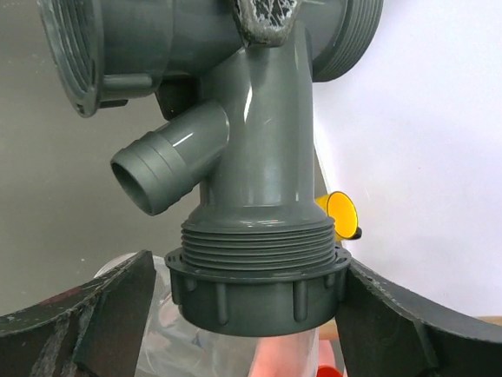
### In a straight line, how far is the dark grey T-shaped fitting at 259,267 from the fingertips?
I estimate 4.9 centimetres.

